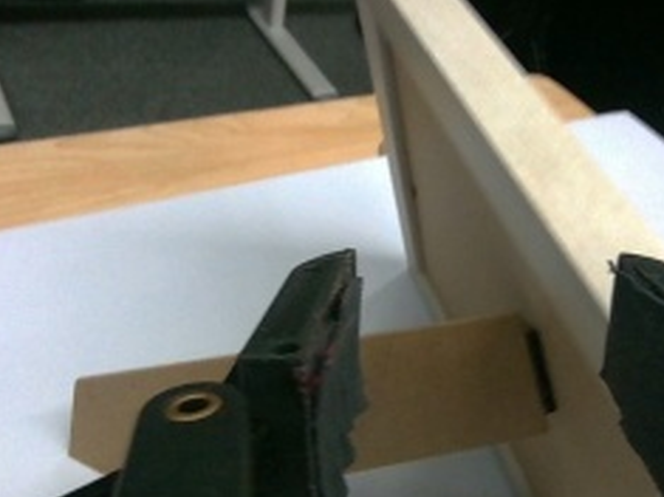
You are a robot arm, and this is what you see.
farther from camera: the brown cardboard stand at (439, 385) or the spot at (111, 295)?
the spot at (111, 295)
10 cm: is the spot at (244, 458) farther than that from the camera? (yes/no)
no
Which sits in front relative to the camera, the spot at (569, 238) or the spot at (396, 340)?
the spot at (569, 238)
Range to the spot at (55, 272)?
approx. 33.1 cm
